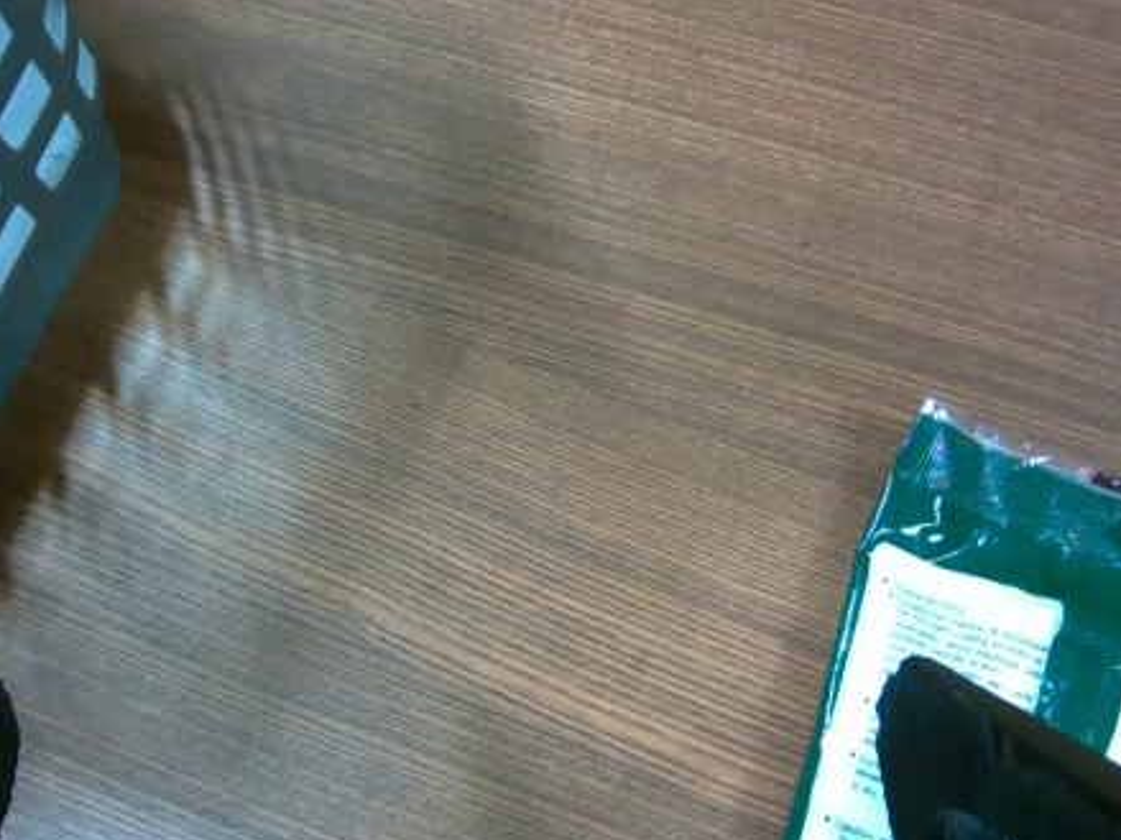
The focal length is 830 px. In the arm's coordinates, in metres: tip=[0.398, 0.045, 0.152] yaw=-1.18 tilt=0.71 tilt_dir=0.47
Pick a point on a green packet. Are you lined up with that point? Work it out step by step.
Green packet: pixel (1040, 578)
Going straight down, the gripper lands at: (481, 663)
Gap right in the picture ≈ 0.161 m
Gap up in the picture ≈ 0.026 m
Picture right, in the arm's axes = (cos(yaw), sin(yaw)) = (cos(-1.18), sin(-1.18)) = (0.381, -0.925)
Picture up, in the arm's axes = (-sin(yaw), cos(yaw)) = (0.925, 0.381)
Move = gap right * picture right + gap up * picture up = 0.161 * (0.381, -0.925) + 0.026 * (0.925, 0.381) = (0.085, -0.139) m
Goal = tip + move = (0.398, 0.045) + (0.085, -0.139) = (0.483, -0.094) m
Length of the move = sqrt(0.085^2 + (-0.139)^2) = 0.163 m
Lined up (within 0.02 m)? 0.163 >= 0.02, so no
